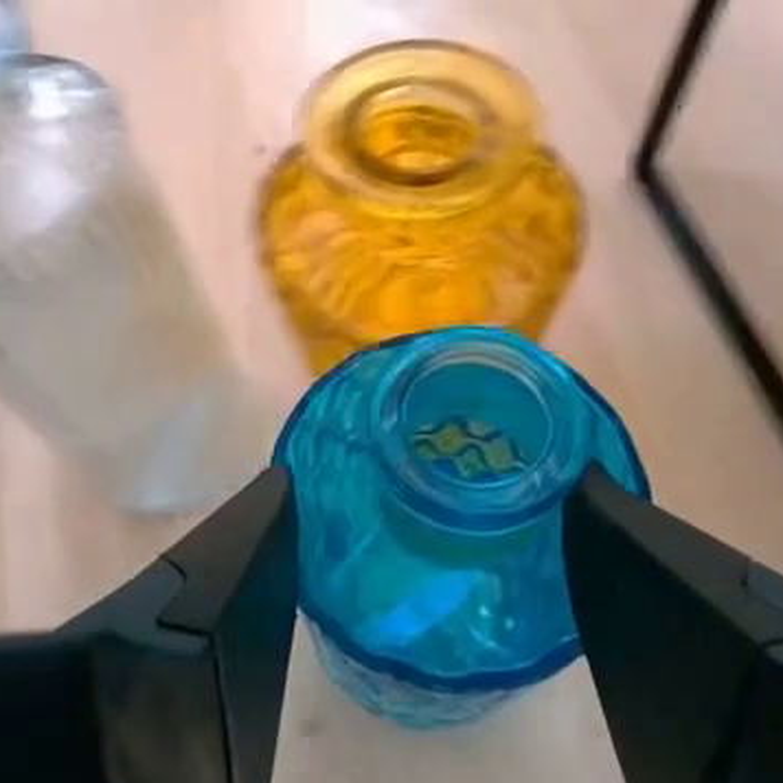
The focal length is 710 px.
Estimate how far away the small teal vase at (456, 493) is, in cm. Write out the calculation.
True size ≈ 5.2 cm
Edge pixels: (400, 339), (526, 685)
Size in pixels = sqrt((526 - 400)^2 + (685 - 339)^2) = 368 px
Depth = focal length * true size / size in pixels = 710 * 5.2 / 368 = 10.0 cm
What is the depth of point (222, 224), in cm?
25.1
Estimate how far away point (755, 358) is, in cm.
21.3
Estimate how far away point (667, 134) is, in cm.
25.7
